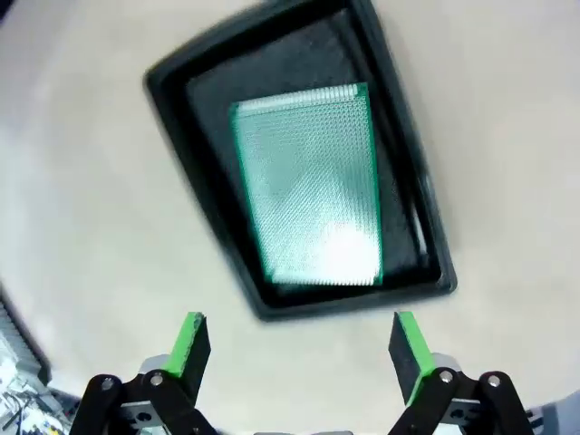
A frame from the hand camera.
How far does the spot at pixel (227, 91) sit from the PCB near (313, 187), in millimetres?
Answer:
around 77 millimetres
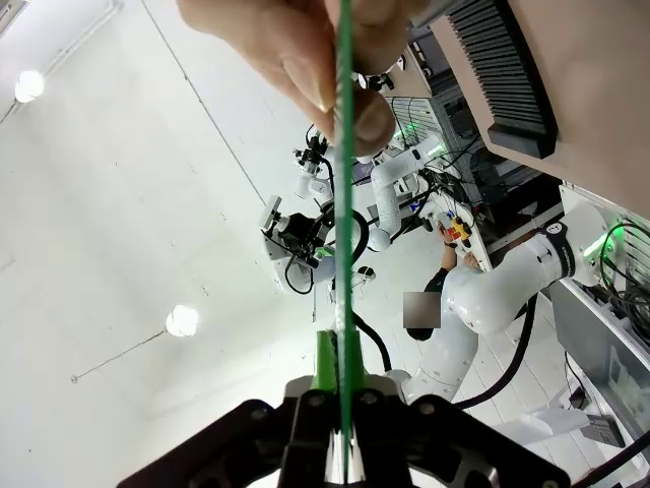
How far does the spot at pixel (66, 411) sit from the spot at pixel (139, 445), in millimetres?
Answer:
around 1014 millimetres
